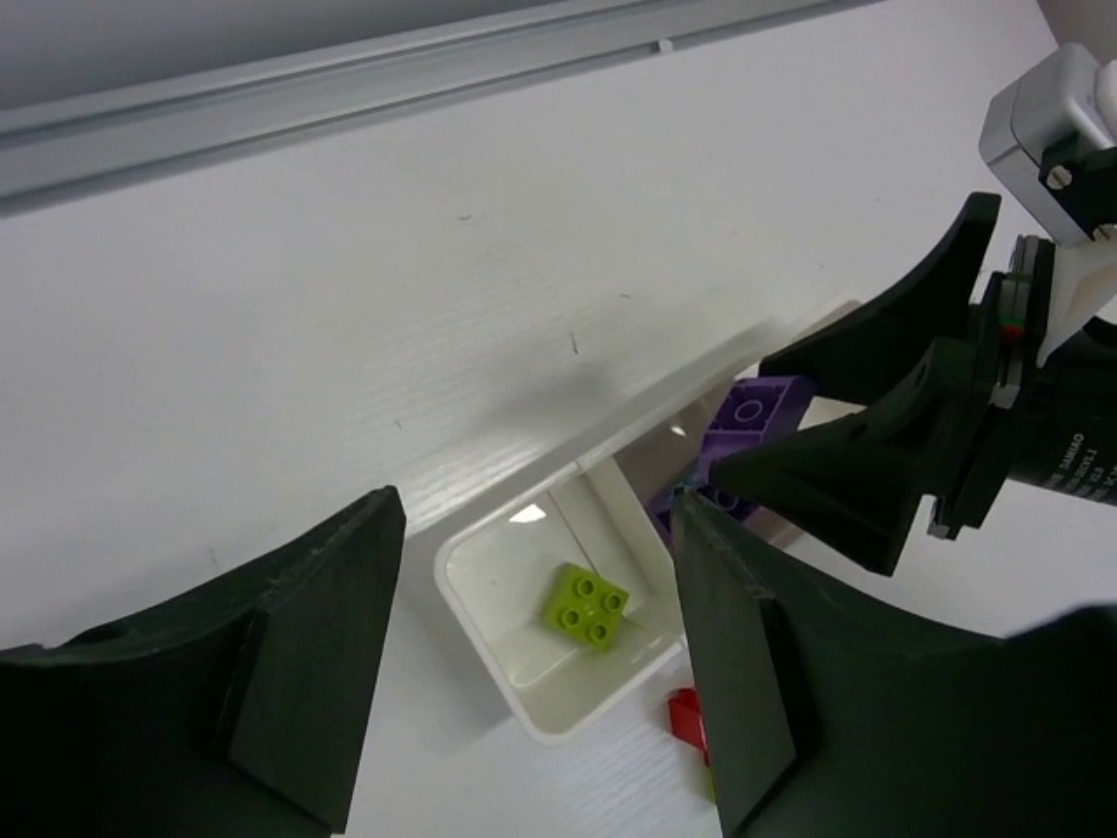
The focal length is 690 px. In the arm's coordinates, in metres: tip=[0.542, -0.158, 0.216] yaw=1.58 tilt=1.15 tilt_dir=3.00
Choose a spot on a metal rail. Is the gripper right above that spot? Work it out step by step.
Metal rail: at (349, 89)
Spot straight below the gripper: (431, 548)
Error right in the image ~ -0.049 m
Error up in the image ~ 0.245 m
Image right, in the arm's axes = (cos(yaw), sin(yaw)) = (cos(1.58), sin(1.58)) = (-0.009, 1.000)
Image up, in the arm's axes = (-sin(yaw), cos(yaw)) = (-1.000, -0.009)
Move = error right * image right + error up * image up = -0.049 * (-0.009, 1.000) + 0.245 * (-1.000, -0.009) = (-0.245, -0.051) m
New position = tip + move = (0.542, -0.158) + (-0.245, -0.051) = (0.297, -0.209) m
Length of the move = sqrt((-0.245)**2 + (-0.051)**2) = 0.250 m
Lined up (within 0.02 m)? 0.250 >= 0.02, so no
